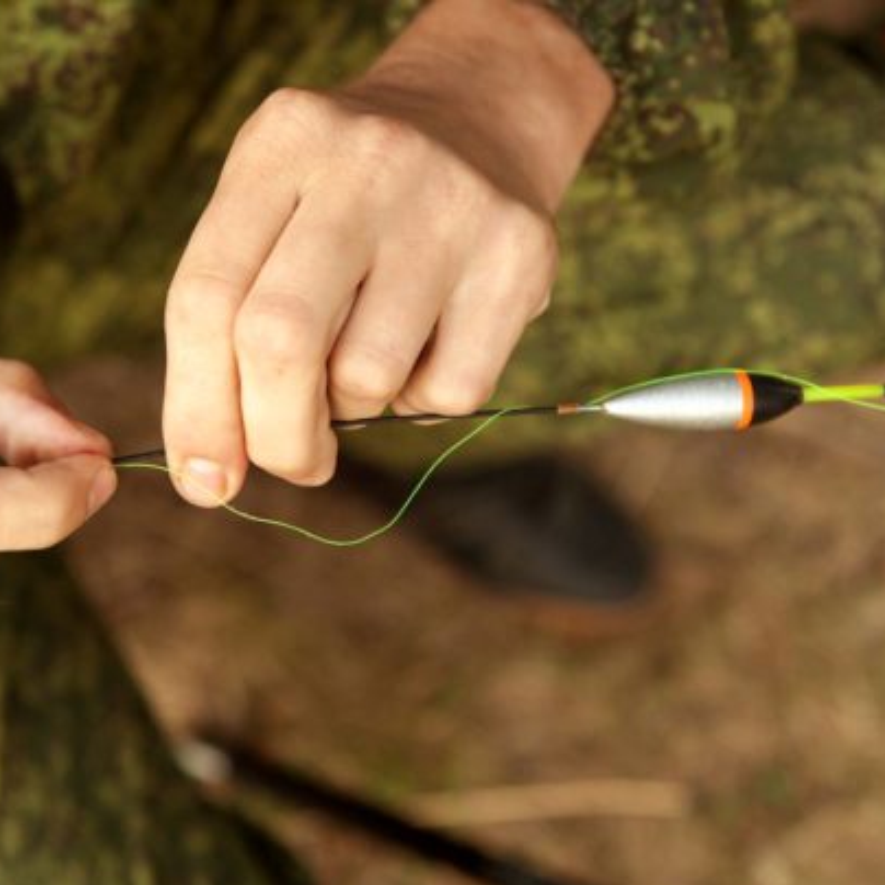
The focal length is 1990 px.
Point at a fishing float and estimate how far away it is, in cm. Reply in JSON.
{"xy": [680, 401], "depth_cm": 54.3}
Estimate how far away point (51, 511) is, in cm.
50.7
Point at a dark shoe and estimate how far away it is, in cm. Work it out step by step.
Pixel: (524, 529)
Opposite edges: (342, 474), (649, 564)
Apparent span = √((649 − 342)² + (564 − 474)²) = 320 px
Real span ≈ 14.9 cm
Depth = focal length × real span ÷ apparent span = 1990 × 14.9 ÷ 320 = 92.7 cm
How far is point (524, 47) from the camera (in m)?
0.574
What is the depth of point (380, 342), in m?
0.500
